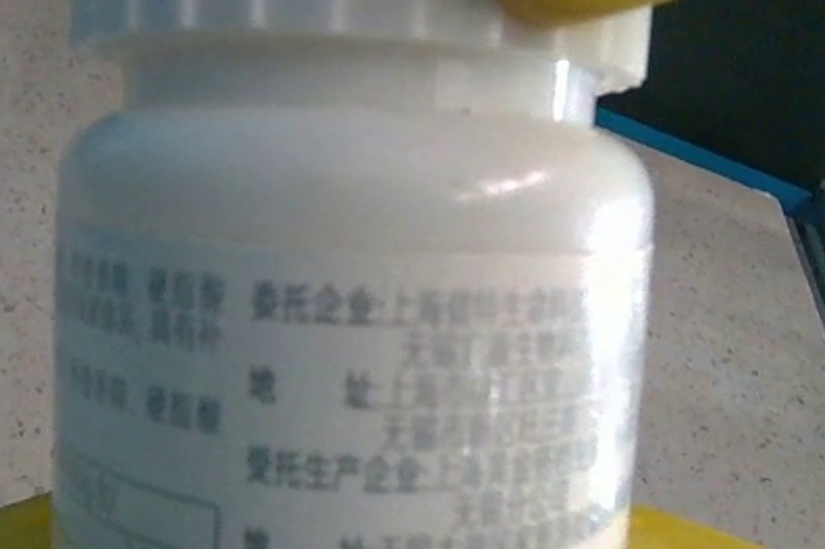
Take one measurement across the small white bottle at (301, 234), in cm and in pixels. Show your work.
Physical span ≈ 4.4 cm
Endpoints: (56, 232), (652, 239)
Apparent span = √((652 − 56)² + (239 − 232)²) = 596 px
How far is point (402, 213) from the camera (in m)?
0.048
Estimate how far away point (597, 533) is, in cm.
5.7
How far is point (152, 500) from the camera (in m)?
0.052
